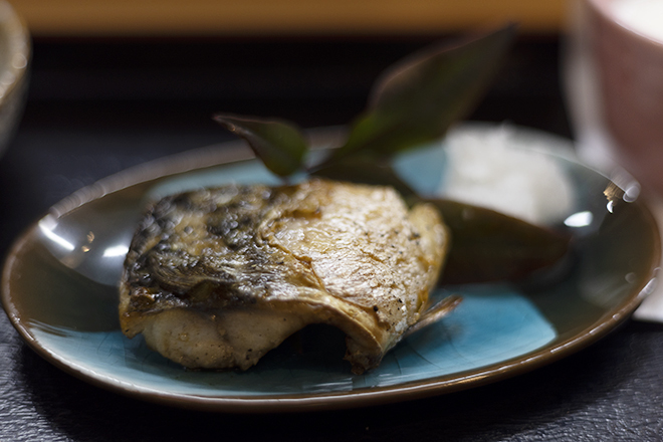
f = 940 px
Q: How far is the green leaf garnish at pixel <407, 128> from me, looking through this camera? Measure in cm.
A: Roughly 31.2 cm from the viewpoint.
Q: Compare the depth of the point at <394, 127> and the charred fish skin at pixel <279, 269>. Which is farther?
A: The more distant is the point at <394, 127>.
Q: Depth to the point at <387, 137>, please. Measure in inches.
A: Maybe 12.2 in.
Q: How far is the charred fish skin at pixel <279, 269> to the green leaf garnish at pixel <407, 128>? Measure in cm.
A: It's about 9.4 cm.
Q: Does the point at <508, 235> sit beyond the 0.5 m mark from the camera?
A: no
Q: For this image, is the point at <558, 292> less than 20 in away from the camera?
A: yes
